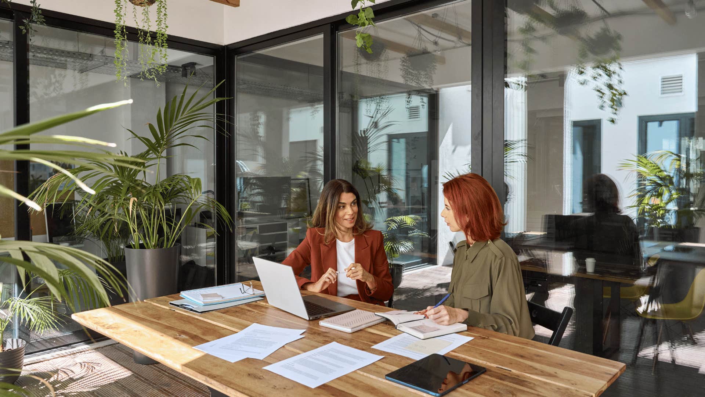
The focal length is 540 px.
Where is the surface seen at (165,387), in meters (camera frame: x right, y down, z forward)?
(-1.17, 1.18, 3.35)

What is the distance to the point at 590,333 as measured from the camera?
277 cm

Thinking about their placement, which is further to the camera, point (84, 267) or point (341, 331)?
point (341, 331)

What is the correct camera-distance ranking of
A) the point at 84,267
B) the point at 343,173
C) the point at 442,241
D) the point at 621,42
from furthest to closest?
the point at 343,173, the point at 442,241, the point at 621,42, the point at 84,267

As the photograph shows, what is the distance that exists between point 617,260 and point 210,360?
6.70 ft

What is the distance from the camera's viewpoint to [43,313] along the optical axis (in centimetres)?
372

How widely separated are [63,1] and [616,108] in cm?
374

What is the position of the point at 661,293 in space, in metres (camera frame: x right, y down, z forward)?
(1.47, 0.45, 2.56)

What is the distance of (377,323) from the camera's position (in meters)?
2.12

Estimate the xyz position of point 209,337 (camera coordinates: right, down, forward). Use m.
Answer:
(-0.53, 0.51, 1.97)

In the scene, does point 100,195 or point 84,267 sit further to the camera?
point 100,195

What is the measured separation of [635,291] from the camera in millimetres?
2629

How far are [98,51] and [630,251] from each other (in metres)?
3.91

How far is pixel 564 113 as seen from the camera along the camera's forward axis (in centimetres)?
283

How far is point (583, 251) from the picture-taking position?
2799 millimetres

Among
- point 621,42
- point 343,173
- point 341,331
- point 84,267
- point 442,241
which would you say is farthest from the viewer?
point 343,173

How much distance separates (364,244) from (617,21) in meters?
1.77

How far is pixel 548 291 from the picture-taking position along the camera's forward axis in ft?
9.59

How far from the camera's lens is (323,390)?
1442mm

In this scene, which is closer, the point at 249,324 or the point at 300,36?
the point at 249,324

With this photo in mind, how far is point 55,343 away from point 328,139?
253 centimetres

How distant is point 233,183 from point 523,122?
9.11ft

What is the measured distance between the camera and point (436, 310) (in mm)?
2033
